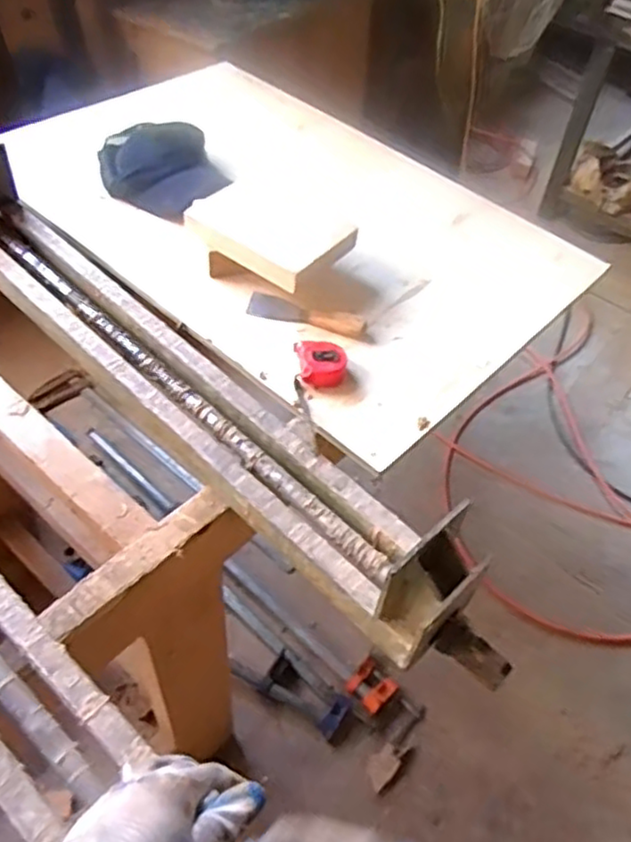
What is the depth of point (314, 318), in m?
0.957
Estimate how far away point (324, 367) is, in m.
0.867
